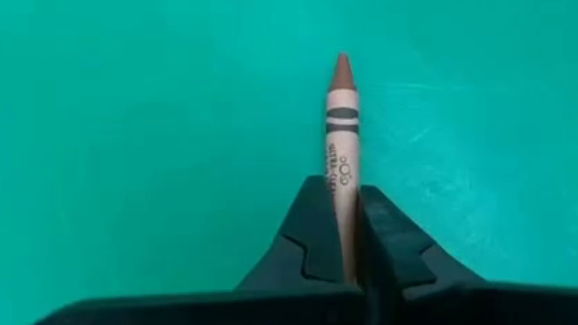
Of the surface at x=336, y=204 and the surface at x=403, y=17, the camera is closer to the surface at x=336, y=204.
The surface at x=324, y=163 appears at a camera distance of 113 mm.
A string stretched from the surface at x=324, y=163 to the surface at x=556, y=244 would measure 58 mm.
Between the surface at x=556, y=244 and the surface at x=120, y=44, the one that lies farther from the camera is the surface at x=120, y=44.
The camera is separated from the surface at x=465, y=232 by 106 mm.
